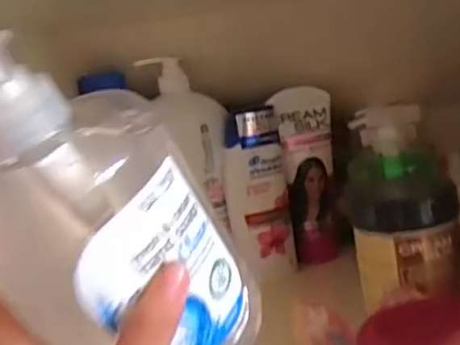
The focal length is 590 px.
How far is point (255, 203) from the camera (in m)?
0.694
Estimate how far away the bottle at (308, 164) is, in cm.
76.2
